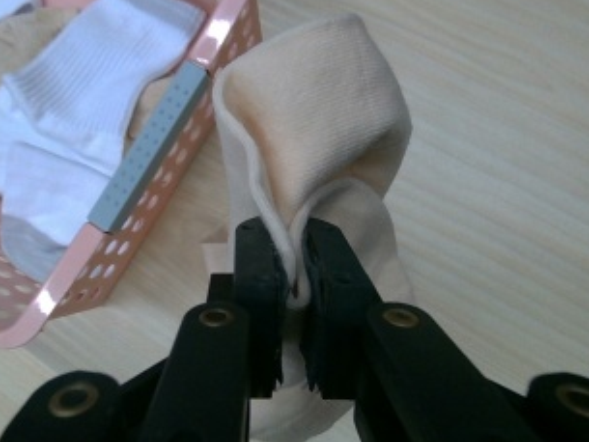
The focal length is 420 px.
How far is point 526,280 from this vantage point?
23.5cm

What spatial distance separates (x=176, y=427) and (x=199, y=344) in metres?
0.016

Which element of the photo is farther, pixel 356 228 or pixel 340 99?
pixel 356 228

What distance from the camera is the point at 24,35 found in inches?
9.83

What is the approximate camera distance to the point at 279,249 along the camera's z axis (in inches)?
3.72

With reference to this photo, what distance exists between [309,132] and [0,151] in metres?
0.220

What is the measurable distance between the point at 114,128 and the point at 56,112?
36mm

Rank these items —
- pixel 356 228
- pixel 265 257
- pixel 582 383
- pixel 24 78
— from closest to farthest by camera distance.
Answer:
pixel 582 383
pixel 265 257
pixel 356 228
pixel 24 78

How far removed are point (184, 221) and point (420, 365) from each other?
0.204m

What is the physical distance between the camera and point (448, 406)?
54mm

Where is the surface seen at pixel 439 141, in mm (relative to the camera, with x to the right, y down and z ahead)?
(81, -45, 247)

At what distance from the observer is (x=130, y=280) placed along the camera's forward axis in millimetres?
243

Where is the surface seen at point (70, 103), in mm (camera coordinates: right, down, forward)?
(-133, -70, 236)

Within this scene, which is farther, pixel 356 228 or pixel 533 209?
pixel 533 209

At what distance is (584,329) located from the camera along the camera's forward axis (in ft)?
0.758

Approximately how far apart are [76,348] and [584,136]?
31.2cm

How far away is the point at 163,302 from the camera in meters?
0.240

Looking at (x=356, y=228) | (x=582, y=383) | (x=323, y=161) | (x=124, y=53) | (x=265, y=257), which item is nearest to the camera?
(x=582, y=383)

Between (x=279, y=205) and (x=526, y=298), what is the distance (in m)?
0.179

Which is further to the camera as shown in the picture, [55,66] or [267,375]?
[55,66]

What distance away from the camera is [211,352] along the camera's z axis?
6.2cm

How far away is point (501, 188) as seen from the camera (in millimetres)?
243

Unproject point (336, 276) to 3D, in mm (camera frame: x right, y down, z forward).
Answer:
(8, 11, 80)
